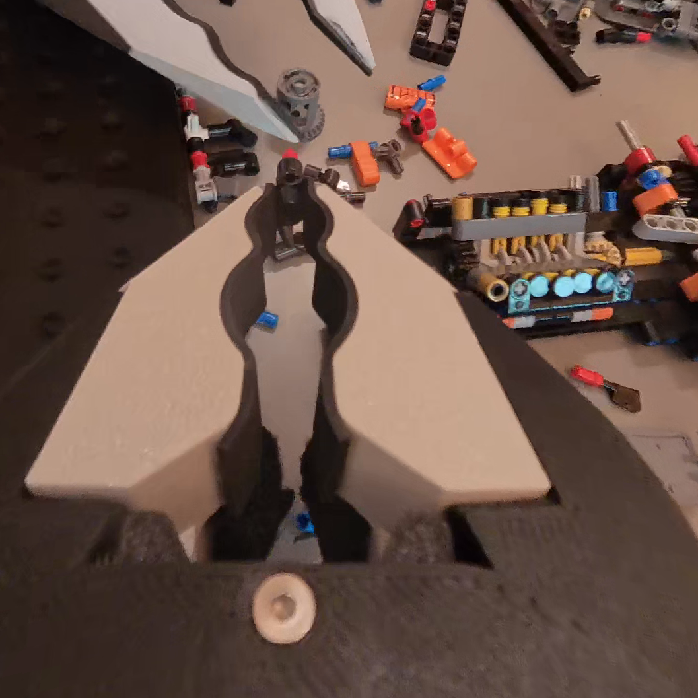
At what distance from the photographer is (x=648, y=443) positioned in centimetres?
21.7

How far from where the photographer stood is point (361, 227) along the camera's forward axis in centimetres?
11.0

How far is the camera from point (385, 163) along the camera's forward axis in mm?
242

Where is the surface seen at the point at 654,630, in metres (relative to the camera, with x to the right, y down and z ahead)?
(0.029, 0.026, 0.062)

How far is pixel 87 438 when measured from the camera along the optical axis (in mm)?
69

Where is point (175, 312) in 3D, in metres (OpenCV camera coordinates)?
(-0.030, -0.007, 0.088)

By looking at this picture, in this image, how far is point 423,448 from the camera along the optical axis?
7.4 centimetres

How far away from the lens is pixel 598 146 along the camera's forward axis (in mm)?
270

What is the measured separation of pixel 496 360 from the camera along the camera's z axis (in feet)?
0.284

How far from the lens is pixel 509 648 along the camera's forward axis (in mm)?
55

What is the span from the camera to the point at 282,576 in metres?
0.057
